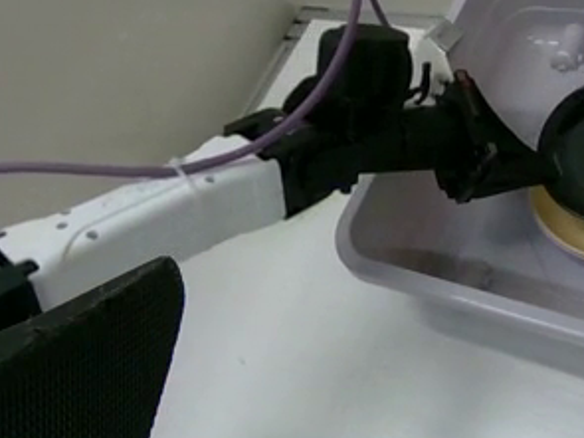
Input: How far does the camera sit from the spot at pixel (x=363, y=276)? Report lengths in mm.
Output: Around 677 mm.
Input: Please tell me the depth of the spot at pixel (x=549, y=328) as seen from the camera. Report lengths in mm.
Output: Around 560 mm.
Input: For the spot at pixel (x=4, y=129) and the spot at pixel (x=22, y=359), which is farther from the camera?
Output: The spot at pixel (x=4, y=129).
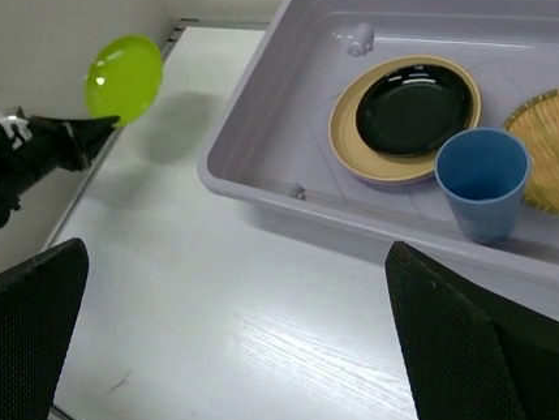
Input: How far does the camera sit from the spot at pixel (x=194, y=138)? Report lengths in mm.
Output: Around 855 mm.
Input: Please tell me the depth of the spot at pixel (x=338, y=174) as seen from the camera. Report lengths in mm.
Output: Around 718 mm.
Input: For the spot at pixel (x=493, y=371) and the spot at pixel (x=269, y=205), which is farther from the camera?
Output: The spot at pixel (x=269, y=205).
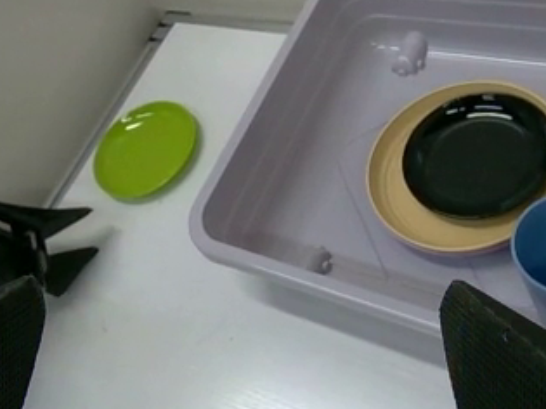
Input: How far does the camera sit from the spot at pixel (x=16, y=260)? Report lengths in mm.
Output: Around 751 mm.
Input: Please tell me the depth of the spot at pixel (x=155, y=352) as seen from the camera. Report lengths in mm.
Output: Around 742 mm.
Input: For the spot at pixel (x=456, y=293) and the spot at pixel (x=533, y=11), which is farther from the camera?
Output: The spot at pixel (x=533, y=11).
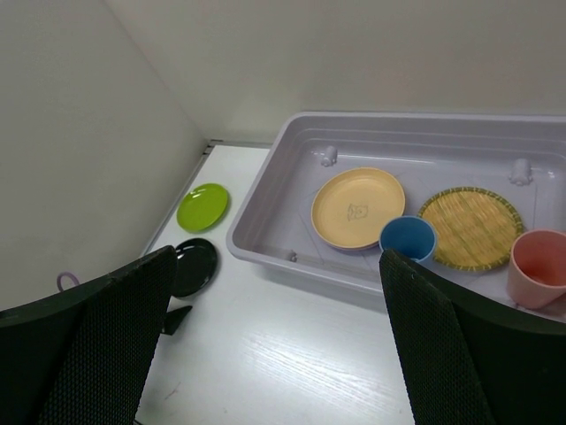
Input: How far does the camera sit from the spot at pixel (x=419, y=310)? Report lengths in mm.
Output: Around 102 mm.
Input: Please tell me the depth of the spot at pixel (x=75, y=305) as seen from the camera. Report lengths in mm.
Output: Around 83 mm.
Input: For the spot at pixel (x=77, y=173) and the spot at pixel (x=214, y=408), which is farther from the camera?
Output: The spot at pixel (x=77, y=173).
